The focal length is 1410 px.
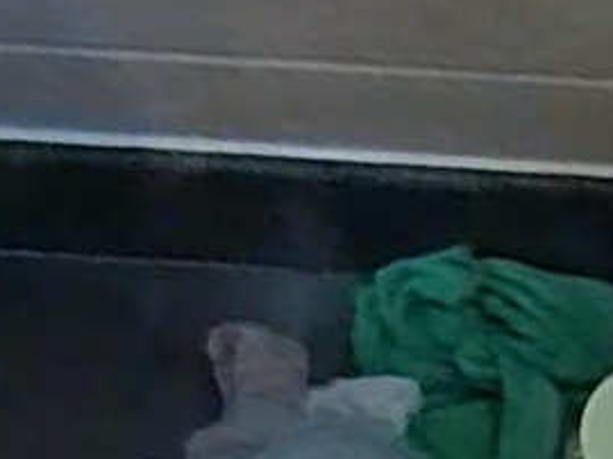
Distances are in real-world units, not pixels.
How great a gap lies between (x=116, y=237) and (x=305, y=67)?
0.174m

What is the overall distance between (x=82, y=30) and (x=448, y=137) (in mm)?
199

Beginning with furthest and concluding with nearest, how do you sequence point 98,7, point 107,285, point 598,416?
1. point 107,285
2. point 598,416
3. point 98,7

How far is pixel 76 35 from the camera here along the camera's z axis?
67.0cm

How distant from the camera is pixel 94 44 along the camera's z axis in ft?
2.222

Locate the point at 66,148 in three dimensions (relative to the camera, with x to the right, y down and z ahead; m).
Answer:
(-0.127, -0.043, 0.744)

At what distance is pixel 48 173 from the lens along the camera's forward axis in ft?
2.491

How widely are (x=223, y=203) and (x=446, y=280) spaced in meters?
0.133

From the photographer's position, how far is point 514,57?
0.693 m

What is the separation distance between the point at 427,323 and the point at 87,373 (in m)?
0.194

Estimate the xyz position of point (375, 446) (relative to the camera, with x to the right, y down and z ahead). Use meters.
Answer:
(0.035, 0.110, 0.718)

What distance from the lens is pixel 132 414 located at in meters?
0.767

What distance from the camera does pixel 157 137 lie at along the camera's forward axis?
0.738 metres

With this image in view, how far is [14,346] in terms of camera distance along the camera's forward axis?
31.24 inches

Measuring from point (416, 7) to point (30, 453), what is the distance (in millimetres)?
318

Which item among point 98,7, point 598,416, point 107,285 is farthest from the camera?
point 107,285

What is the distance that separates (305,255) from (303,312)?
0.112ft

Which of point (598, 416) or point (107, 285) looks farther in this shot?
point (107, 285)

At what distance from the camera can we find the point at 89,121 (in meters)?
0.726

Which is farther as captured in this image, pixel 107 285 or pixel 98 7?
pixel 107 285

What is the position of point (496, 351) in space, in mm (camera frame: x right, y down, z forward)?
(104, 67, 790)

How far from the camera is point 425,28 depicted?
0.672 meters
